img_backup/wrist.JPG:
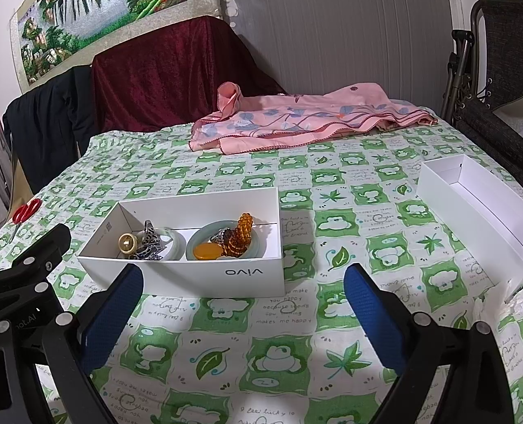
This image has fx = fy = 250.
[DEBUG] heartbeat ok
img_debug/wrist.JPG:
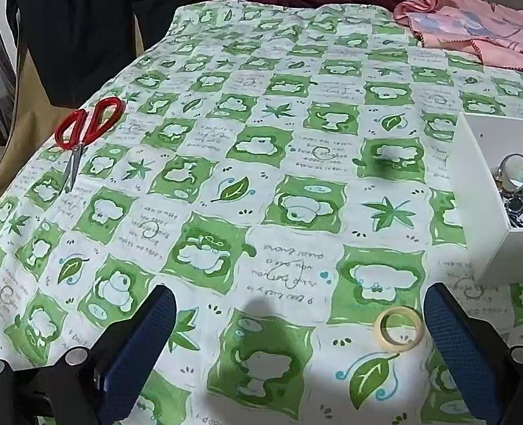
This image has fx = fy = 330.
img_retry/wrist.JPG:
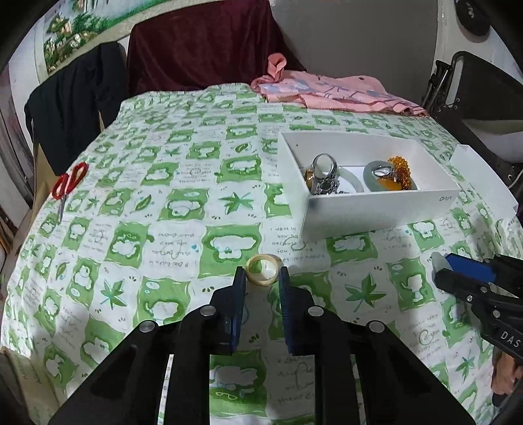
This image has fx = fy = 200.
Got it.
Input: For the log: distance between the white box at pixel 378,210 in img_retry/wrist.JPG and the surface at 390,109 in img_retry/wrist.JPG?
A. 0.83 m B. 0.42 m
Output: B. 0.42 m
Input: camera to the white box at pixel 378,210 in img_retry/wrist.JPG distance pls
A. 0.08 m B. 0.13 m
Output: B. 0.13 m
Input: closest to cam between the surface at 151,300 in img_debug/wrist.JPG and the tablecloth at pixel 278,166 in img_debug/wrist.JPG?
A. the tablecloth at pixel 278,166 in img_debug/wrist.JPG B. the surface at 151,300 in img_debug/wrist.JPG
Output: B. the surface at 151,300 in img_debug/wrist.JPG
